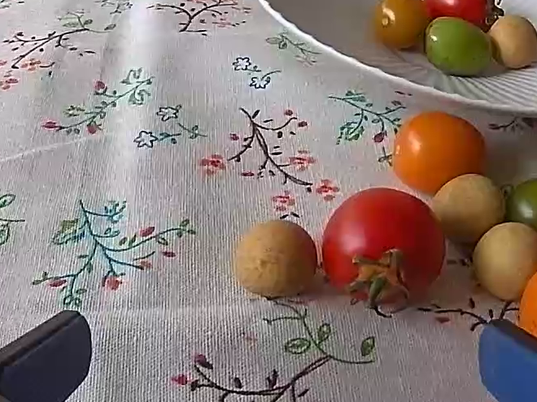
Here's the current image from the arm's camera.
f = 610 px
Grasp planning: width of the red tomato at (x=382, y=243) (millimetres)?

Just about 37 mm.

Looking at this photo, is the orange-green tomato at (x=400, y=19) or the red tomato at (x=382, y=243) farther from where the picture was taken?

The orange-green tomato is the more distant one.

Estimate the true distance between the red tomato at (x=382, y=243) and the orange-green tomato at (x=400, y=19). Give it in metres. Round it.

Close to 0.14 m.

